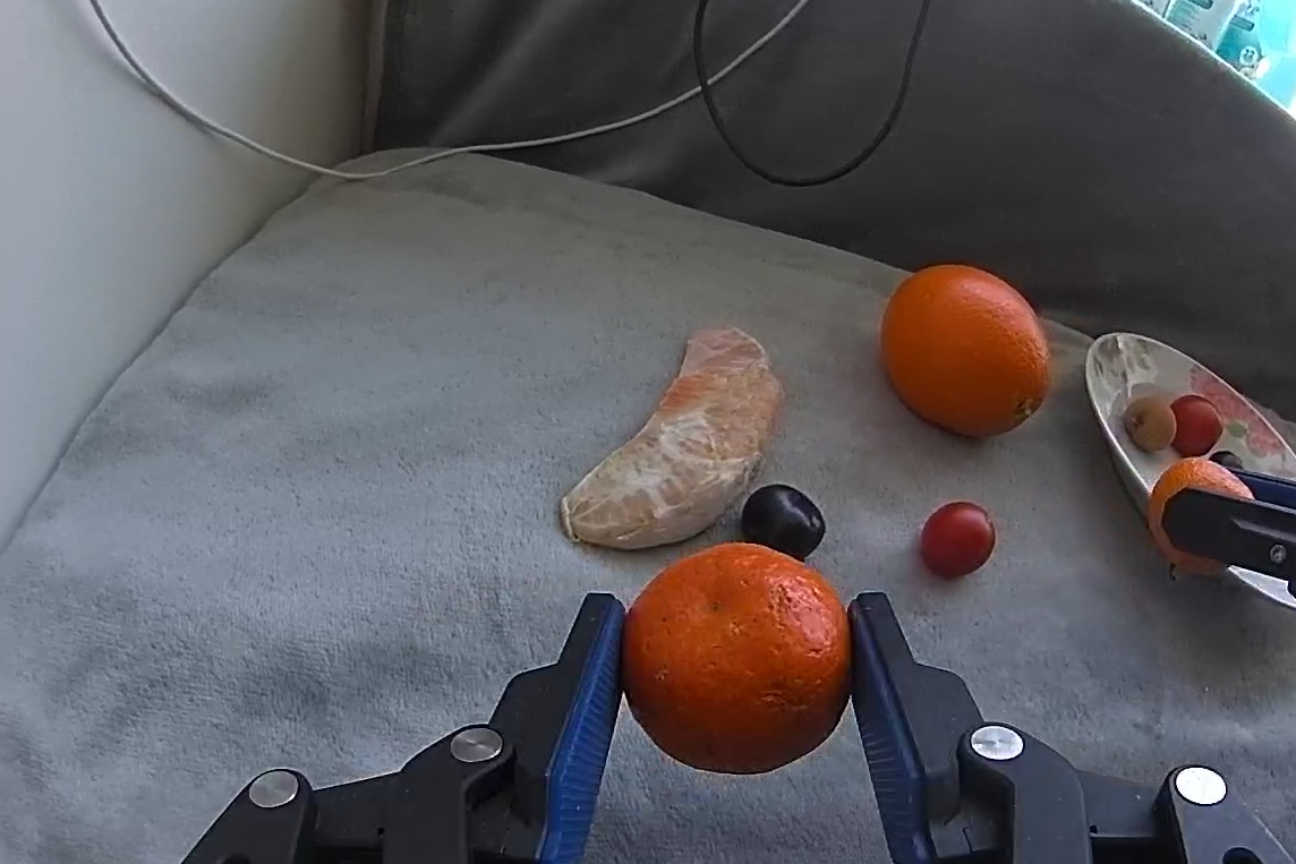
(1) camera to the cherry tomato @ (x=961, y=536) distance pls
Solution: From the lens, the cherry tomato @ (x=961, y=536) is about 21.0 centimetres away.
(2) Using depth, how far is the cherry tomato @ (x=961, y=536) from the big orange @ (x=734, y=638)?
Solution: Going straight from the cherry tomato @ (x=961, y=536) to the big orange @ (x=734, y=638) covers 13.0 centimetres.
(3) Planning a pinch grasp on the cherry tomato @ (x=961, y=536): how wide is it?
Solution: The real width of the cherry tomato @ (x=961, y=536) is roughly 2.6 centimetres.
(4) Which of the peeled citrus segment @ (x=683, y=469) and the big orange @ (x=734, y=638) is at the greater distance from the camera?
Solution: In terms of distance to the camera, between the peeled citrus segment @ (x=683, y=469) and the big orange @ (x=734, y=638) the larger belongs to the peeled citrus segment.
